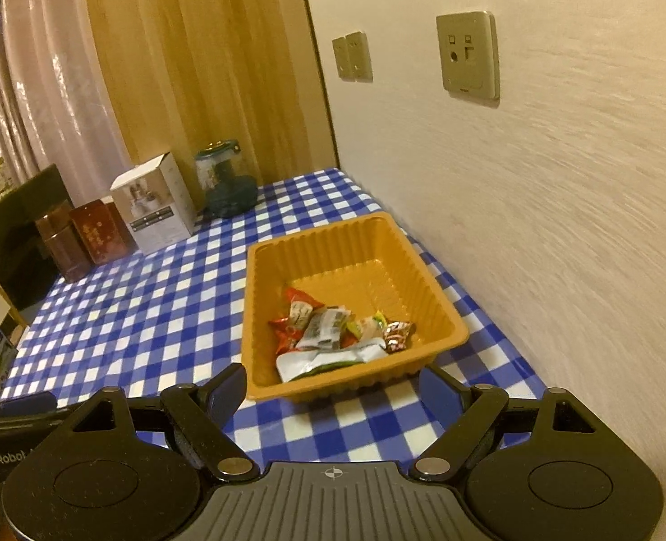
Q1. Please tell me the depth of pixel [360, 382] as seen from the camera. I need it in meters.
A1. I'd estimate 0.318 m.

Q2. Please tell me the depth of pixel [238, 230] as seen from the camera. I need it in meters.
A2. I'd estimate 0.683 m.

Q3. Please tell me the depth of pixel [200, 259] as seen from the camera. I need it in meters.
A3. I'd estimate 0.624 m.

Q4. Please tell me the depth of pixel [117, 314] as seen from the camera. I need it in meters.
A4. I'd estimate 0.535 m.

